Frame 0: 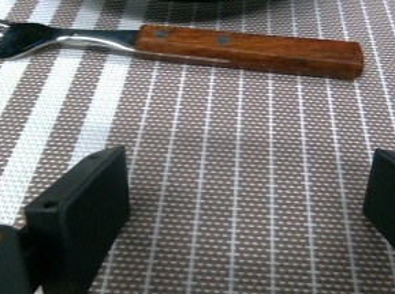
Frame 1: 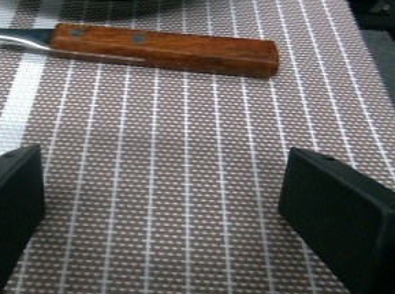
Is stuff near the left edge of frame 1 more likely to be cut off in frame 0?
No

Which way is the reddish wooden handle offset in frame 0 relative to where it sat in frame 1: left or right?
Right

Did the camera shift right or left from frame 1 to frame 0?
Left

